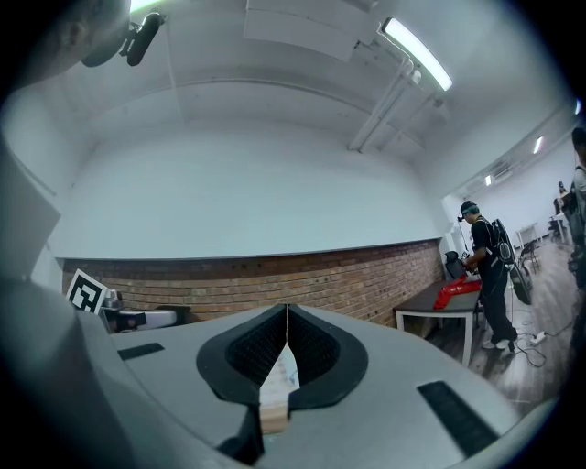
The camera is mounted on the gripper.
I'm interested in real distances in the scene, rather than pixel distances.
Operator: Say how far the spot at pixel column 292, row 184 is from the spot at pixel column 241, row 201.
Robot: 1.5 feet
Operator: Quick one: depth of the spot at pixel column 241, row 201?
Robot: 3.3 feet
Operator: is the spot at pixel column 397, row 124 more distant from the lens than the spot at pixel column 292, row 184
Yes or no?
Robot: Yes
